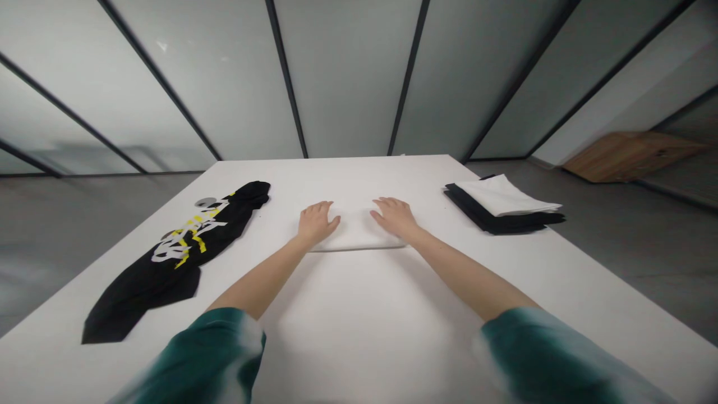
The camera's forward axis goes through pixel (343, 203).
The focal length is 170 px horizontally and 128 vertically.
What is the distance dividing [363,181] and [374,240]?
1.208 ft

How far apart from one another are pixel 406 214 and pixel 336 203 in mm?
235

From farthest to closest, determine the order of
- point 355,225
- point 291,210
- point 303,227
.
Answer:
point 291,210 > point 355,225 > point 303,227

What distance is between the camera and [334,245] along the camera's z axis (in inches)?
17.07

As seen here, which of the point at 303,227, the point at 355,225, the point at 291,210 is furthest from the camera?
the point at 291,210

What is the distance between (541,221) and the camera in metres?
0.487

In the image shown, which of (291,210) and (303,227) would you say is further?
(291,210)

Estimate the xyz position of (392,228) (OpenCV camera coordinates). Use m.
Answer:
(0.113, 0.078, 0.403)

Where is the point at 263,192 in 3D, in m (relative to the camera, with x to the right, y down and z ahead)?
(-0.299, -0.052, 0.648)

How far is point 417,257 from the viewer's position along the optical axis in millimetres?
401

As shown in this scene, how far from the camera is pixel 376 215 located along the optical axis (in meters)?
0.443

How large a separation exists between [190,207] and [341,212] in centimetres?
53.8

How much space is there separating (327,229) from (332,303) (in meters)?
0.196

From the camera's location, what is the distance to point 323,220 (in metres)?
0.423

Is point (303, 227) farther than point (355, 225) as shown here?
No

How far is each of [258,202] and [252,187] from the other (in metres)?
0.107

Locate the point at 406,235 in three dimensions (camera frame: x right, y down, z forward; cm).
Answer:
(13.3, 9.3, 37.3)

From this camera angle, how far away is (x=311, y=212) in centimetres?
45.0

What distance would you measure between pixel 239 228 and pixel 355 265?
1.168 feet

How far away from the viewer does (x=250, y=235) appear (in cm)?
49.0

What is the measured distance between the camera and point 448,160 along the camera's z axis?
0.899m

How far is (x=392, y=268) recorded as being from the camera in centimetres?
38.4
